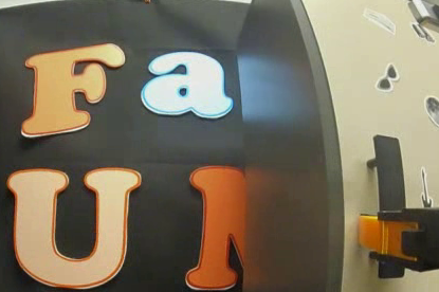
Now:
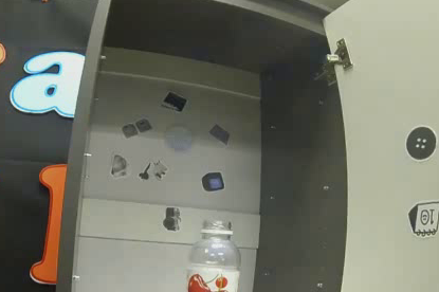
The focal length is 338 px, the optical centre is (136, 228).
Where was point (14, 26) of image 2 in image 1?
[124, 28]
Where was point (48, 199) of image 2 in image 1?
[201, 202]
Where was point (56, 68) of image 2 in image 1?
[182, 68]
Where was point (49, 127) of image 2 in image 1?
[190, 128]
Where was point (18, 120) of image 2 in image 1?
[155, 122]
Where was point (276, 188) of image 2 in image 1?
hidden
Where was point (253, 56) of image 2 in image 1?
hidden
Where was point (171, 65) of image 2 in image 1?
hidden
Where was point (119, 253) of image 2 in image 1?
hidden
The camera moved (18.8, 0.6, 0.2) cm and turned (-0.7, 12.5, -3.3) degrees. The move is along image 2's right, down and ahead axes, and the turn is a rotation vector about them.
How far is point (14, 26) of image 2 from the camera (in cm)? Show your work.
Match in image 1: (124, 28)
Lens distortion: too large to triangulate
Depth ≈ 77.2 cm
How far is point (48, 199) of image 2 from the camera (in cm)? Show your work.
Match in image 1: (201, 202)
Lens distortion: too large to triangulate
Depth ≈ 75.9 cm
